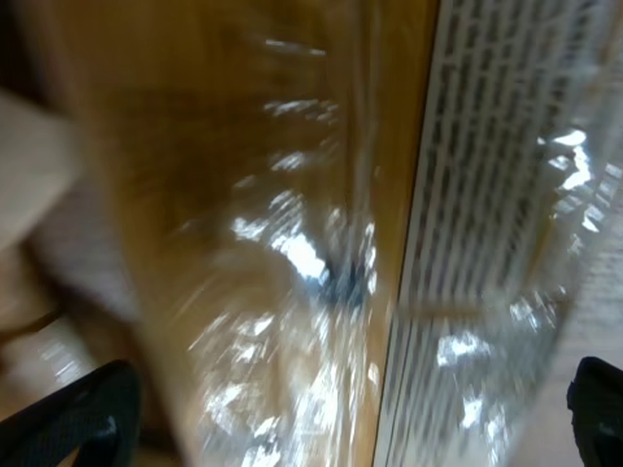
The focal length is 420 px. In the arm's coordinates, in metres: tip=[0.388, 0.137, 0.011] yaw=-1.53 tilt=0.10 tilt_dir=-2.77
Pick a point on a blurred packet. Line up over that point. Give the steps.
Blurred packet: at (345, 234)
Going straight down, the gripper lands at: (366, 323)
Gap right in the picture ~ -0.005 m
Gap up in the picture ~ 0.028 m
Picture right, in the arm's axes = (cos(yaw), sin(yaw)) = (cos(-1.53), sin(-1.53)) = (0.041, -0.999)
Picture up, in the arm's axes = (-sin(yaw), cos(yaw)) = (0.999, 0.041)
Move = gap right * picture right + gap up * picture up = -0.005 * (0.041, -0.999) + 0.028 * (0.999, 0.041) = (0.028, 0.006) m
New position = tip + move = (0.388, 0.137) + (0.028, 0.006) = (0.416, 0.143) m
Length of the move = sqrt(0.028**2 + 0.006**2) = 0.029 m
Lined up to begin with (within 0.02 m)? 0.029 >= 0.02, so no
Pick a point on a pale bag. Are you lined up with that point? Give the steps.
Pale bag: at (1, 175)
Going straight down, the gripper lands at: (366, 323)
Gap right in the picture ~ -0.076 m
Gap up in the picture ~ 0.043 m
Picture right, in the arm's axes = (cos(yaw), sin(yaw)) = (cos(-1.53), sin(-1.53)) = (0.041, -0.999)
Picture up, in the arm's axes = (-sin(yaw), cos(yaw)) = (0.999, 0.041)
Move = gap right * picture right + gap up * picture up = -0.076 * (0.041, -0.999) + 0.043 * (0.999, 0.041) = (0.040, 0.078) m
New position = tip + move = (0.388, 0.137) + (0.040, 0.078) = (0.428, 0.215) m
Length of the move = sqrt(0.040**2 + 0.078**2) = 0.088 m
Lined up (within 0.02 m)? 0.088 >= 0.02, so no
